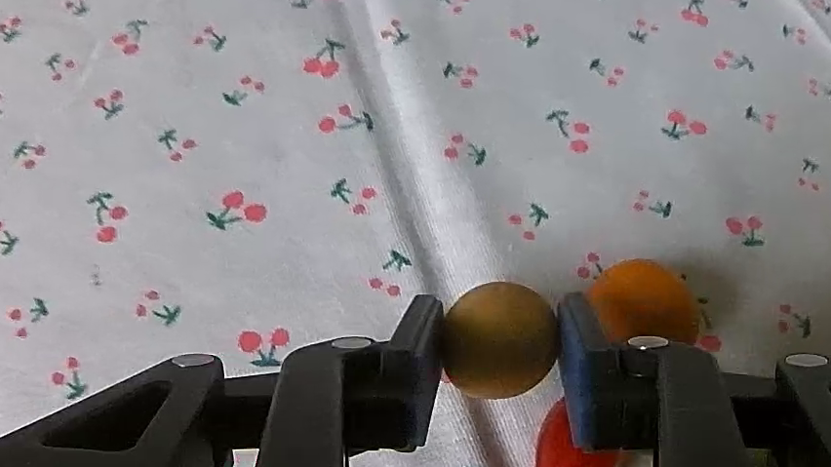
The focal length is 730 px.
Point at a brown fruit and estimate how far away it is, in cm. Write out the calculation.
Location: (500, 340)
Edges: (499, 282), (499, 399)
Apparent size = 399 − 282 = 117 px
True size ≈ 2.4 cm
Distance = focal length × true size / apparent size = 730 × 2.4 / 117 = 15.0 cm
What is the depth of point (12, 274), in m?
0.180
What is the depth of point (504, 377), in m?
0.140
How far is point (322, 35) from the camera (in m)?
0.262
